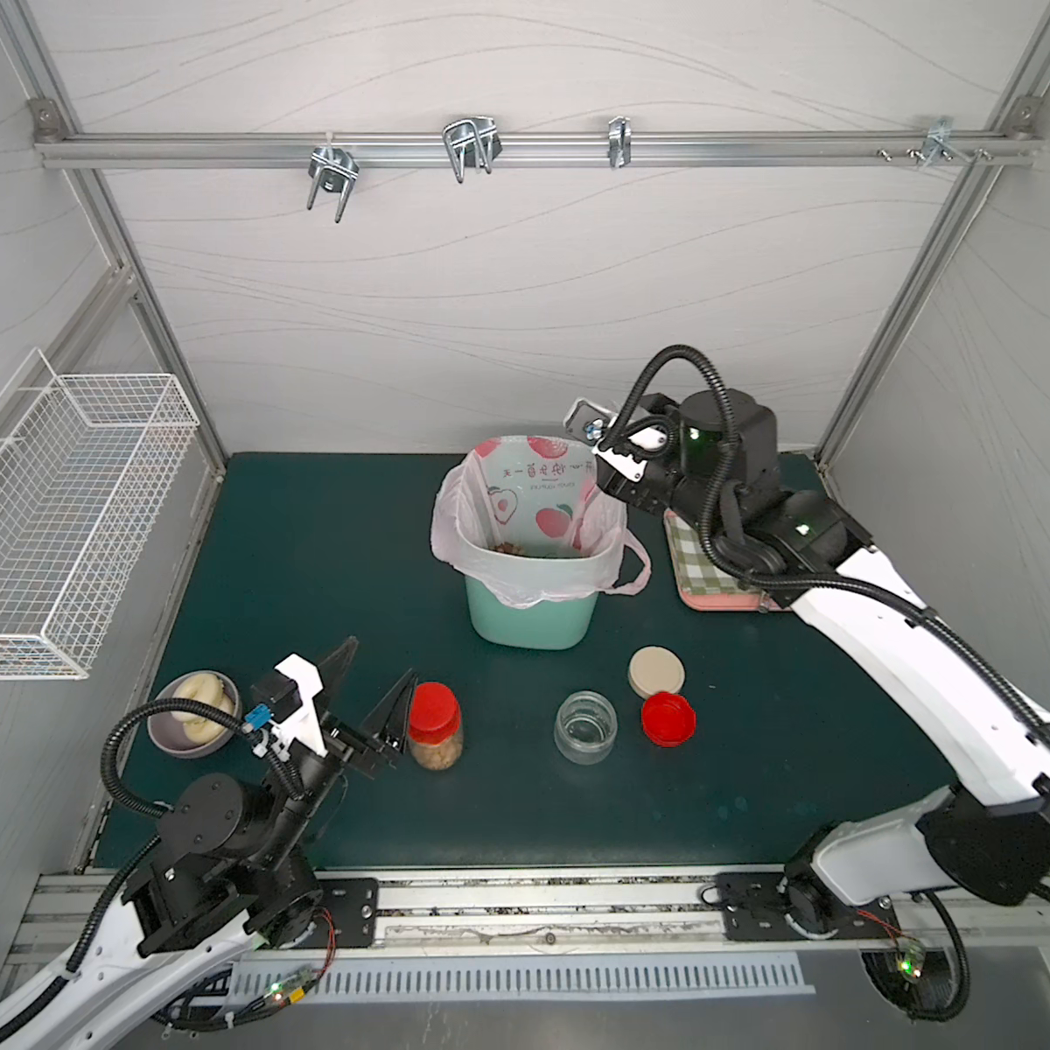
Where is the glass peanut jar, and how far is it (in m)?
(586, 723), 0.904 m
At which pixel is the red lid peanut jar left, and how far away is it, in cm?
(433, 725), 77.0 cm
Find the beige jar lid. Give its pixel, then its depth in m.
(654, 668), 0.942 m
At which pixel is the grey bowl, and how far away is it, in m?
(170, 734), 0.854 m
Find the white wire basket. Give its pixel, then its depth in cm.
(34, 548), 70.2 cm
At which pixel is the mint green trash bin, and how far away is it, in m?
(564, 622), 0.933 m
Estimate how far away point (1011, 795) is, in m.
0.413
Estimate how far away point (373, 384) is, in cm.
113.7
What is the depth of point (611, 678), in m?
0.960
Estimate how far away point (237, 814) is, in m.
0.486
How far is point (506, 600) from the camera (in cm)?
81.3
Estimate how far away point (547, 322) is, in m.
1.087
